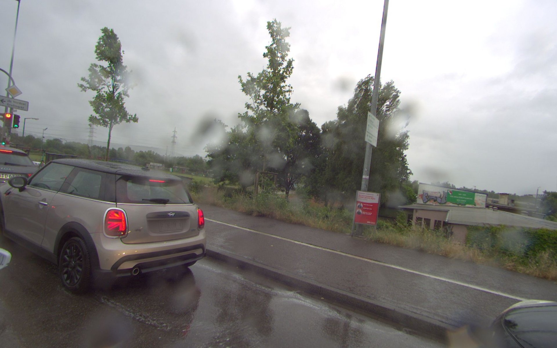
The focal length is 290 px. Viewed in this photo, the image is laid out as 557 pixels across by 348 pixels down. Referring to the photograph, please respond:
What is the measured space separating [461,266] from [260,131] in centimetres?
852

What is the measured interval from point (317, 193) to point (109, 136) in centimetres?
2917

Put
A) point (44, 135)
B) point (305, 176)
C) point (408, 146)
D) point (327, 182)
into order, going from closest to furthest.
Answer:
point (44, 135) < point (327, 182) < point (305, 176) < point (408, 146)

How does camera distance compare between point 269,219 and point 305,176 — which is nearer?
point 269,219

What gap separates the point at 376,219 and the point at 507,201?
58.6 meters

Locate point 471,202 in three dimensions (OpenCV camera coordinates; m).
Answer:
(31.92, 3.36, 47.69)

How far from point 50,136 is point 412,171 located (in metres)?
50.1

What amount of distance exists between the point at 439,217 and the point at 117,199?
122 ft

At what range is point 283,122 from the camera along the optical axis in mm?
10988

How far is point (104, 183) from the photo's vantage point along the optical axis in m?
3.34

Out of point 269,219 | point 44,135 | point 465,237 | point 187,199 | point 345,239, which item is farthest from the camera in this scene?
point 44,135

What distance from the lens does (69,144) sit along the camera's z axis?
20250 mm

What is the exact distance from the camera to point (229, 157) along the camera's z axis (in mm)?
43545

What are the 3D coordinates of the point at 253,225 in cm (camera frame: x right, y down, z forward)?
(-74, 119, 805)

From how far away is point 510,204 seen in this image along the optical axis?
4993 centimetres

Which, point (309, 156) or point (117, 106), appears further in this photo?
point (309, 156)

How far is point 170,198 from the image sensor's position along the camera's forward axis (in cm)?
390

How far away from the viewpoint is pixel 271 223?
27.9ft

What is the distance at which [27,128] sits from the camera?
18.9 metres

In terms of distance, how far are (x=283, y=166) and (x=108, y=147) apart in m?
24.8

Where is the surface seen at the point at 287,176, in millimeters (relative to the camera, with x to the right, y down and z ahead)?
(1194, -811, 42908)

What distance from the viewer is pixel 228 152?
43.5m

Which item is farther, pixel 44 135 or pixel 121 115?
pixel 44 135
